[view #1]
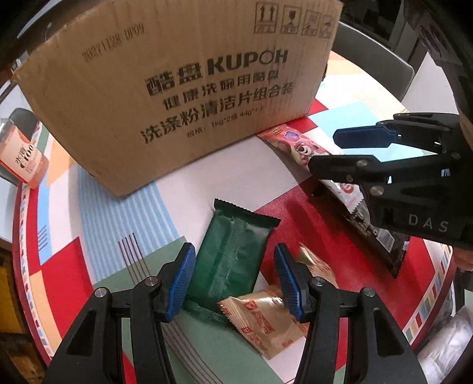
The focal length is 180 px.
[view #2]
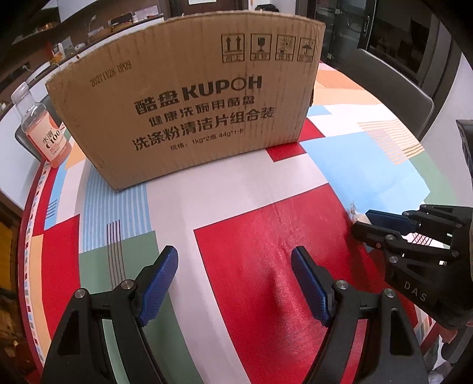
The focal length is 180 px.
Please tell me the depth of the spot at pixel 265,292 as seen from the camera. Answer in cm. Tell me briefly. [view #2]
The spot at pixel 265,292 sits 13.4 centimeters from the camera.
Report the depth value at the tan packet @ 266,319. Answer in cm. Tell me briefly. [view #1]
Relative to the camera, the tan packet @ 266,319 sits at a depth of 9.5 centimeters.
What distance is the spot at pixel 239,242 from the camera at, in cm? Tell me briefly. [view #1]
The spot at pixel 239,242 sits 13.1 centimeters from the camera.
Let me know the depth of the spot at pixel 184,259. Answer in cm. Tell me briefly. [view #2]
Relative to the camera, the spot at pixel 184,259 sits at a depth of 14.9 centimeters.
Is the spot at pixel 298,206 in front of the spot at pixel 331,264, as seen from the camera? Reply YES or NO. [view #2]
NO
